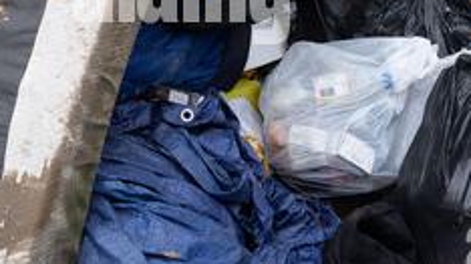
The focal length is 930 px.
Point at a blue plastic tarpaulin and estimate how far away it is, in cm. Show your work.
Location: (194, 212)
Edge pixels: (97, 178), (321, 256)
Span in pixels = √((321 − 97)² + (256 − 178)²) = 237 px
Physical span ≈ 48.1 cm
Distance from the camera = focal length × physical span / span in pixels = 930 × 48.1 / 237 = 188.7 cm
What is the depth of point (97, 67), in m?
1.689
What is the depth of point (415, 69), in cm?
216.5
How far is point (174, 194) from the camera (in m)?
1.873
